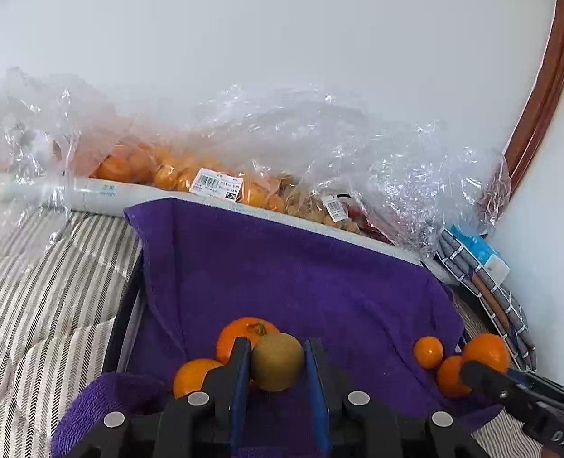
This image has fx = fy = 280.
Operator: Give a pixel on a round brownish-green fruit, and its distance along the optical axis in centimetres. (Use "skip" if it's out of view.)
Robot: 278,361, 11cm
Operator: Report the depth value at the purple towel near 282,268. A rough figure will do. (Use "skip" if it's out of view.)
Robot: 26cm
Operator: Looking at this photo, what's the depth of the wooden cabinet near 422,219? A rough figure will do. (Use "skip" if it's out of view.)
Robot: skip
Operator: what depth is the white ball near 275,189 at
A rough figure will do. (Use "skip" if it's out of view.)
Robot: skip
